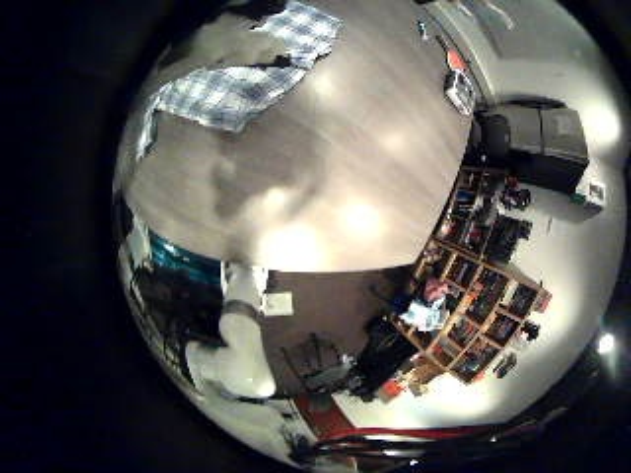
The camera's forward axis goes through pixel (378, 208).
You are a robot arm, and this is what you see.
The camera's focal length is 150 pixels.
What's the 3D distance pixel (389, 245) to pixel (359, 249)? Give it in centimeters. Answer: Roughly 10.9 centimeters
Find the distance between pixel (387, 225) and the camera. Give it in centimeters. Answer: Roughly 44.3 centimeters
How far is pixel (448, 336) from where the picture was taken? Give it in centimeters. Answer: Roughly 142.8 centimeters
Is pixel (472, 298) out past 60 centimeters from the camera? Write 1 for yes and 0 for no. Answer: 1
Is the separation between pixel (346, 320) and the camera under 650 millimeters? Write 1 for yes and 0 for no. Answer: 0
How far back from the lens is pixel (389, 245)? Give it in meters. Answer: Roughly 0.469 meters
